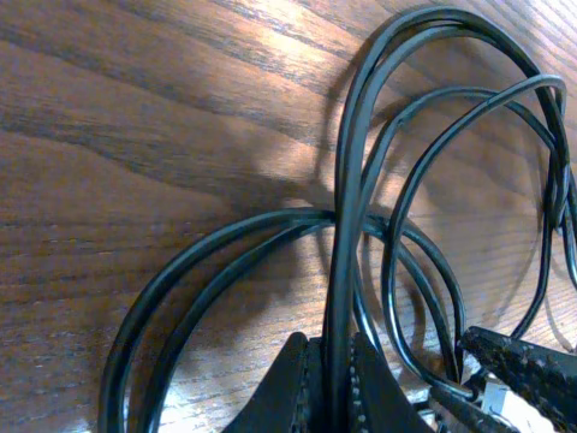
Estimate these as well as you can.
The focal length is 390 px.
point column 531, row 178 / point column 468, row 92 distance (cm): 8.0
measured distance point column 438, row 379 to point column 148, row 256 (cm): 11.8
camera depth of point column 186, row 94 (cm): 9.0
